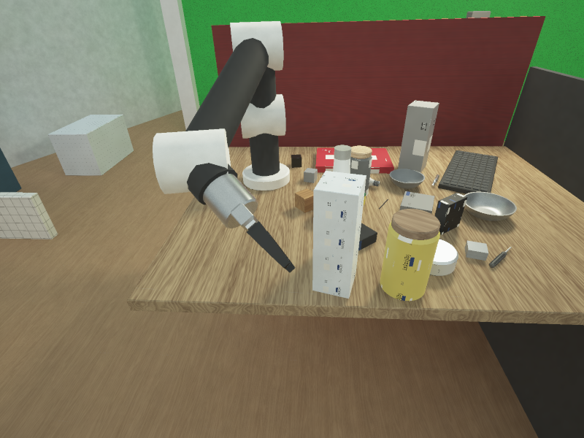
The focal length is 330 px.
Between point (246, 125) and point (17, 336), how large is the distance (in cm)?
137.4

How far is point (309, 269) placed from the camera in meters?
0.65

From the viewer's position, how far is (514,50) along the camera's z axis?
1.07m

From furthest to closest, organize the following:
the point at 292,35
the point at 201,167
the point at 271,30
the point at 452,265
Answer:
the point at 292,35 → the point at 271,30 → the point at 452,265 → the point at 201,167

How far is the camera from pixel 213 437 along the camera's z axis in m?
1.02

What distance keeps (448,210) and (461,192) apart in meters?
0.24

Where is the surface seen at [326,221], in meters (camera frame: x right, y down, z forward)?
(0.054, 0.004, 0.511)

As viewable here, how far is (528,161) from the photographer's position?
1.06 meters

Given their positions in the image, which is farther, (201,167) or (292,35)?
(292,35)

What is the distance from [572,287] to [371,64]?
2.873 ft

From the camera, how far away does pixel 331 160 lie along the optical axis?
1063mm

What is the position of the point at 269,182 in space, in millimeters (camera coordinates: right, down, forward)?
(-65, -105, 924)

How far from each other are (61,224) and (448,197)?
230.0 cm

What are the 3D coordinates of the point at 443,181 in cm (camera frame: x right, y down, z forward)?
(43.5, -10.8, 93.4)

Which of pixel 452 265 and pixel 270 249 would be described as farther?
pixel 452 265

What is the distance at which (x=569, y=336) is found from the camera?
0.88 m

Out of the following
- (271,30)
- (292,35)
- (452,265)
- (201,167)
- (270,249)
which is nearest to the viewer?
(270,249)

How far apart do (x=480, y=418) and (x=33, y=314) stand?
1840 mm

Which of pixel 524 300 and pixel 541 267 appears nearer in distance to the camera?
pixel 524 300

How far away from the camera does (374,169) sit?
1017mm

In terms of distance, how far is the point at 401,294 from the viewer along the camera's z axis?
0.56 meters

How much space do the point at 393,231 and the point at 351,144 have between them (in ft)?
2.68

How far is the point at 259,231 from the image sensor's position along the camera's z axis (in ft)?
1.64
